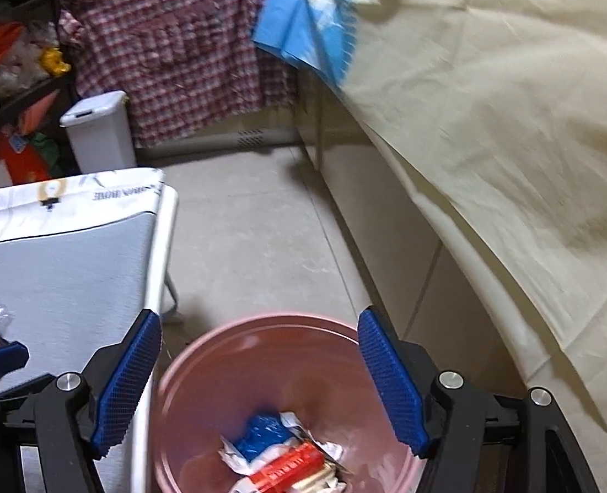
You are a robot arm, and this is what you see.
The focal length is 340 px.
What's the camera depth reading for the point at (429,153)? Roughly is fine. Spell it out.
twenty-seven centimetres

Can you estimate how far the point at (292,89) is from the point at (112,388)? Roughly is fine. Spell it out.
one hundred eighteen centimetres

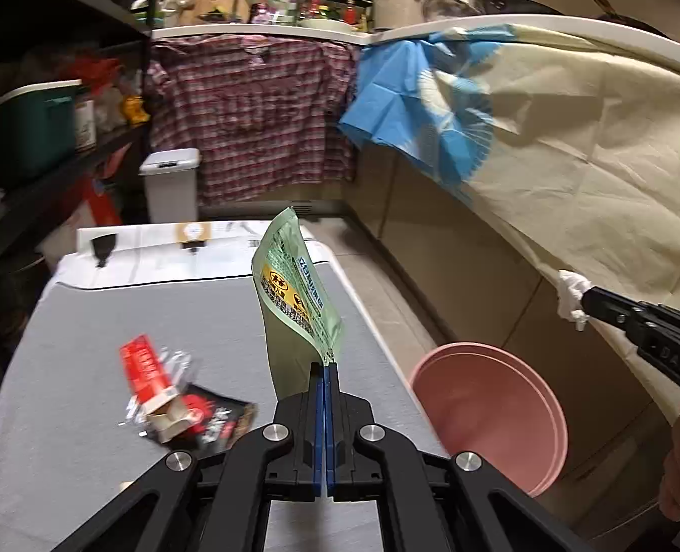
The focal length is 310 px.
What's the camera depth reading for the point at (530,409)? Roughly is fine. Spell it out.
thirty-eight centimetres

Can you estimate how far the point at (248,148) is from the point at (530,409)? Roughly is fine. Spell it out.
one hundred seventeen centimetres

